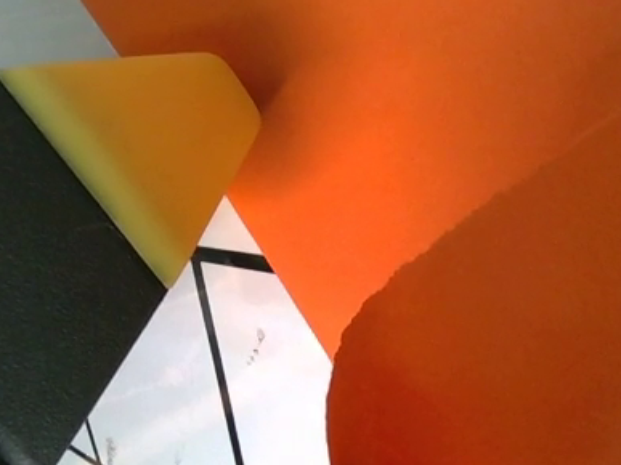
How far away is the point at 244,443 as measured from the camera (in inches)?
6.56

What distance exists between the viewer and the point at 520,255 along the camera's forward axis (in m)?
0.089

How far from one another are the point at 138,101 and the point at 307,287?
5.3 cm

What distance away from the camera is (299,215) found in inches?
4.93

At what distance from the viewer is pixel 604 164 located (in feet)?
0.266

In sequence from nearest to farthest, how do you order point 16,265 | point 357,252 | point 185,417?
1. point 16,265
2. point 357,252
3. point 185,417

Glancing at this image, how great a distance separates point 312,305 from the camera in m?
0.130

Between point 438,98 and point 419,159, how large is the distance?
0.034ft

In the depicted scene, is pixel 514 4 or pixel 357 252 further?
pixel 357 252

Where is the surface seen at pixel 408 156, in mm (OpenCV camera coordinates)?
(16, -12, 104)

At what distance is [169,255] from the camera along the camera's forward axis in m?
0.089

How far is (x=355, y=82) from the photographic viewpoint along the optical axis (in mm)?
107

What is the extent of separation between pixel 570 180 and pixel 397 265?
36 millimetres

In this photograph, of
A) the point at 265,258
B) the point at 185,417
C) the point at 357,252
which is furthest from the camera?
the point at 185,417

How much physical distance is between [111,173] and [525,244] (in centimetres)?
5.8

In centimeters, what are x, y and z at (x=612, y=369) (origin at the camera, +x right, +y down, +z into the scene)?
(4.1, 1.9, 8.3)

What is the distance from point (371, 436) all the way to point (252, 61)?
2.85 inches

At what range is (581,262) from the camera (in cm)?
8.5

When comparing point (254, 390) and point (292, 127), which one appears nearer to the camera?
point (292, 127)

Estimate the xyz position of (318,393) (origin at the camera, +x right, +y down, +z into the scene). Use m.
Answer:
(0.002, 0.036, 0.138)

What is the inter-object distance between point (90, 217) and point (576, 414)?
7.1 cm

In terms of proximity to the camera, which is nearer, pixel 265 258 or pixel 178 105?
pixel 178 105

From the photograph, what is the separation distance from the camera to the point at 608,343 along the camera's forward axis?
0.083 meters
